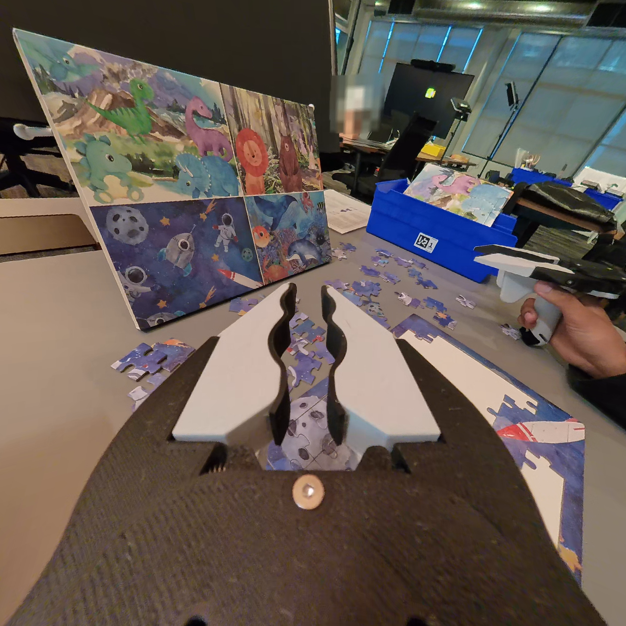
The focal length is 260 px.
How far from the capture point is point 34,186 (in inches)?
61.13

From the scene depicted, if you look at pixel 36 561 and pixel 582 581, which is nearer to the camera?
pixel 36 561

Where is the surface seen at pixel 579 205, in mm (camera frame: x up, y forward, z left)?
(510, 1242, -1259)

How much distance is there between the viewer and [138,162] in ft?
0.753

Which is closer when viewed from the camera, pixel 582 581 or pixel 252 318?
pixel 252 318

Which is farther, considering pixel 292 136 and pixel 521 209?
pixel 521 209

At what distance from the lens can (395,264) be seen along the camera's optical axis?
50.8 centimetres

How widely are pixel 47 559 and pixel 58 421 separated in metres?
0.080

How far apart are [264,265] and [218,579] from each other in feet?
1.068

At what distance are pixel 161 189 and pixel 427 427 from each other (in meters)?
0.286

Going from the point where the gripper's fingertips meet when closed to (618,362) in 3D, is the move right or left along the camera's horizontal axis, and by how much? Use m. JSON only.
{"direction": "right", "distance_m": 0.357}

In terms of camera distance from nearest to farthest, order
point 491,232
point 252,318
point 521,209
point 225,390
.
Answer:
point 225,390 → point 252,318 → point 491,232 → point 521,209

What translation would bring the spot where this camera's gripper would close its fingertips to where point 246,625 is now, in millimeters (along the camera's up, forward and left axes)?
(-58, -116, 9)

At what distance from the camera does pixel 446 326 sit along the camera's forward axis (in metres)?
0.379

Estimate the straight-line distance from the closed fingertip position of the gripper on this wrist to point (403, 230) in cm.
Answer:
48.4

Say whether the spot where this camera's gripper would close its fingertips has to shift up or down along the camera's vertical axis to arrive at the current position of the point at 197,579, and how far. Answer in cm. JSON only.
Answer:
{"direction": "down", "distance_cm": 5.5}

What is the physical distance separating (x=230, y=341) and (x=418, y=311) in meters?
0.355

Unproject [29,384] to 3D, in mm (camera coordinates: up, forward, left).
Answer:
(-53, 192, 207)

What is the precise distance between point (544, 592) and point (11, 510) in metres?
0.231

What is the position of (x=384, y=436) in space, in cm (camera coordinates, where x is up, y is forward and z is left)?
(-3.0, 6.4, -1.7)

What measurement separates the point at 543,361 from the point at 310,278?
0.346m

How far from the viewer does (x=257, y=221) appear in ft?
1.084

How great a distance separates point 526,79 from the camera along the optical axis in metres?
4.815

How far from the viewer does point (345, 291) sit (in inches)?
15.35

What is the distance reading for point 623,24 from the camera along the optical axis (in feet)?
11.689

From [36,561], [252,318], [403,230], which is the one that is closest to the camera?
[252,318]

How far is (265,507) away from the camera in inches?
1.89
